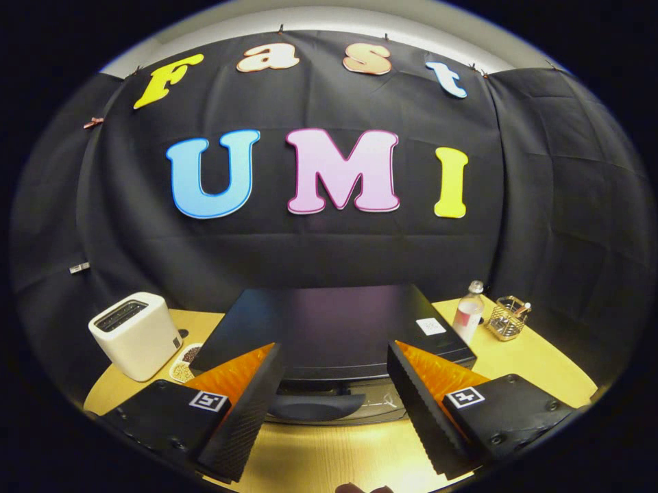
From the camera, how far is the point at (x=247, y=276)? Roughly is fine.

68 cm

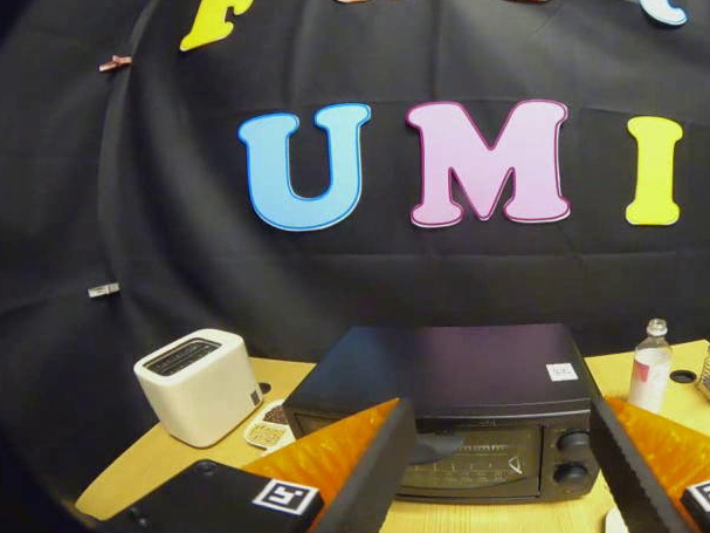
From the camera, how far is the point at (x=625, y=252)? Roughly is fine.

72 cm

